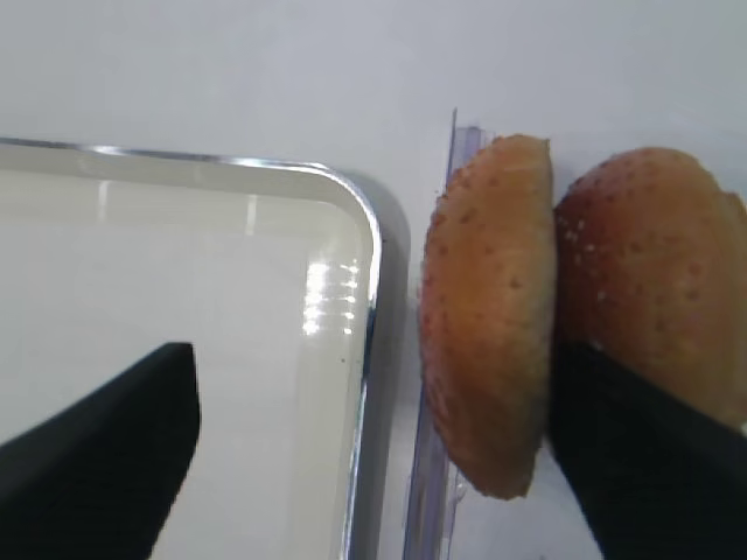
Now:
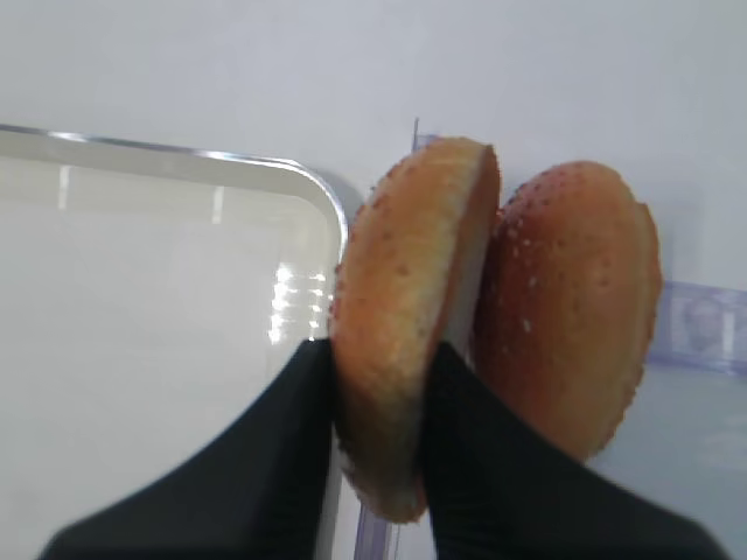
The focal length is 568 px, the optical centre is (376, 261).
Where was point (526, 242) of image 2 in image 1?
[590, 246]
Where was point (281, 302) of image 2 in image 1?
[315, 311]
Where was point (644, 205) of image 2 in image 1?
[734, 195]
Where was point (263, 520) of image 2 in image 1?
on the gripper
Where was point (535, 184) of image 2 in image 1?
[594, 178]
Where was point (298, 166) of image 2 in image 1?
[325, 169]
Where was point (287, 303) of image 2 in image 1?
[320, 312]
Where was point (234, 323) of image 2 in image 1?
[264, 340]
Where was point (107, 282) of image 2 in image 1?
[132, 302]
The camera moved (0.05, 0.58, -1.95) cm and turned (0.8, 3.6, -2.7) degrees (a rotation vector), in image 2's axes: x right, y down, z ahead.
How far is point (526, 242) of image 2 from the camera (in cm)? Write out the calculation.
Same point in image 1: (590, 246)
Lens distortion: small
Corrected for the turn = (590, 246) rotated by (-0.8, -3.6, 2.7) degrees = (550, 263)
Disparity in x = 550 - 526 = 24 px
Pixels from centre = 550 - 376 = 174 px
Depth = (focal length * move right - pixels from centre * move ahead) / disparity = (568 * 0.05 - 174 * (-1.95)) / 24 = (28.4 - (-339.3)) / 24 = 367.7 / 24 = 15.3 cm
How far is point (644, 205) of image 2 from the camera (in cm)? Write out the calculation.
Same point in image 1: (734, 195)
Lens distortion: small
Corrected for the turn = (734, 195) rotated by (-0.8, -3.6, 2.7) degrees = (688, 221)
Disparity in x = 688 - 644 = 44 px
Pixels from centre = 688 - 376 = 312 px
Depth = (focal length * move right - pixels from centre * move ahead) / disparity = (568 * 0.05 - 312 * (-1.95)) / 44 = (28.4 - (-608.4)) / 44 = 636.8 / 44 = 14.5 cm
